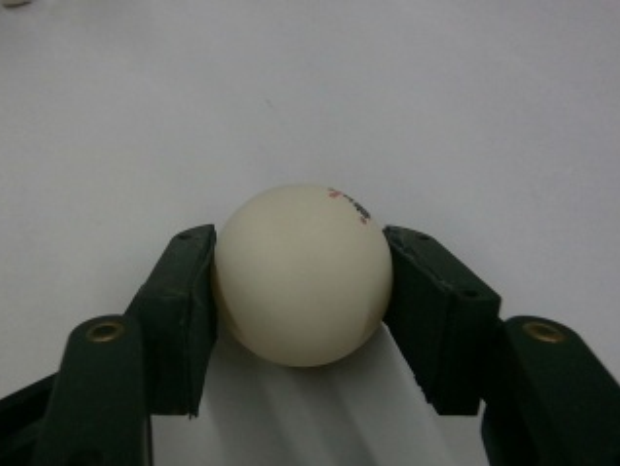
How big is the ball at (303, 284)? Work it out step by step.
Real span ≈ 3.5 cm
Endpoints: (303, 186), (303, 365)
Span in the image = 365 − 186 = 179 px
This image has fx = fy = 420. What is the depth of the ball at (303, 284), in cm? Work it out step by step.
Distance from the camera = focal length × real span / span in the image = 420 × 3.5 / 179 = 8.2 cm
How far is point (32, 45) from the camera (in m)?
0.147
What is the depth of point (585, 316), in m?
0.113
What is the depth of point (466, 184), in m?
0.131
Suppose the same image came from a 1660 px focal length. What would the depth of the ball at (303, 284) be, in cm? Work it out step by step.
Distance from the camera = focal length × real span / span in the image = 1660 × 3.5 / 179 = 32.5 cm
